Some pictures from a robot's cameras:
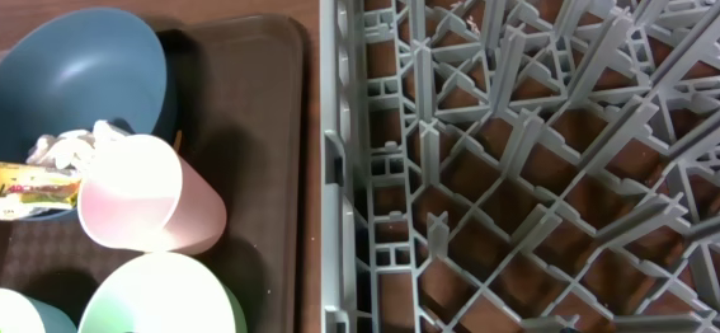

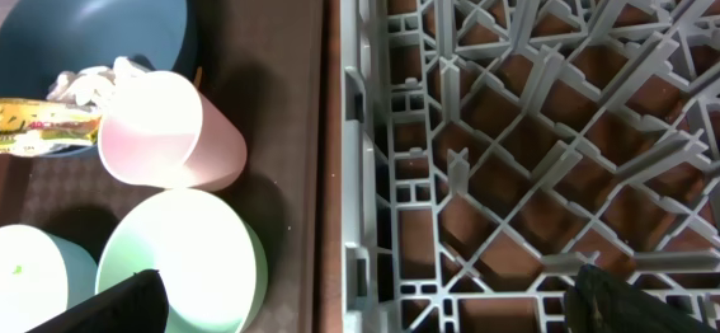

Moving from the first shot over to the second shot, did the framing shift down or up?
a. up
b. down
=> b. down
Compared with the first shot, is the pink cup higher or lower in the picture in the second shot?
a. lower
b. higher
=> b. higher
